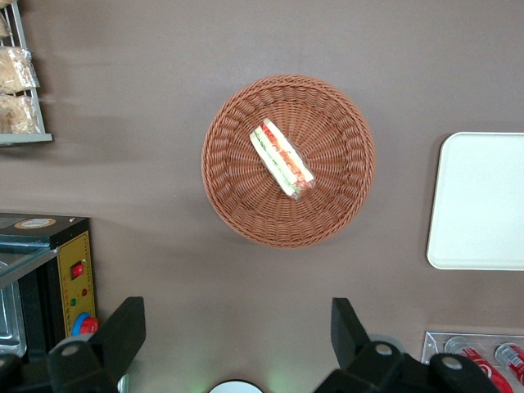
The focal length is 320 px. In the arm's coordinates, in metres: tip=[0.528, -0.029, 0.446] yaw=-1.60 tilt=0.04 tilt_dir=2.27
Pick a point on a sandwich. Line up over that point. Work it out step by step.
Sandwich: pixel (282, 160)
Going straight down, the gripper lands at: (263, 183)
Offset right in the image ≈ 0.033 m
Offset up in the image ≈ 0.050 m
Image right, in the arm's axes = (cos(yaw), sin(yaw)) = (cos(-1.60), sin(-1.60)) = (-0.029, -1.000)
Image up, in the arm's axes = (-sin(yaw), cos(yaw)) = (1.000, -0.029)
Move = offset right × image right + offset up × image up = 0.033 × (-0.029, -1.000) + 0.050 × (1.000, -0.029) = (0.049, -0.034) m
Target = tip + move = (0.528, -0.029) + (0.049, -0.034) = (0.577, -0.063) m
Distance to move = √(0.049² + (-0.034)²) = 0.060 m
Lined up already (within 0.02 m)? 0.060 ≥ 0.02, so no
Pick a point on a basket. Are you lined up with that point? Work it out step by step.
Basket: pixel (222, 180)
Going straight down, the gripper lands at: (263, 183)
Offset right in the image ≈ -0.074 m
Offset up in the image ≈ 0.009 m
Image right, in the arm's axes = (cos(yaw), sin(yaw)) = (cos(-1.60), sin(-1.60)) = (-0.029, -1.000)
Image up, in the arm's axes = (-sin(yaw), cos(yaw)) = (1.000, -0.029)
Move = offset right × image right + offset up × image up = -0.074 × (-0.029, -1.000) + 0.009 × (1.000, -0.029) = (0.011, 0.074) m
Target = tip + move = (0.528, -0.029) + (0.011, 0.074) = (0.539, 0.045) m
Distance to move = √(0.011² + 0.074²) = 0.075 m
Lined up (within 0.02 m)? 0.075 ≥ 0.02, so no
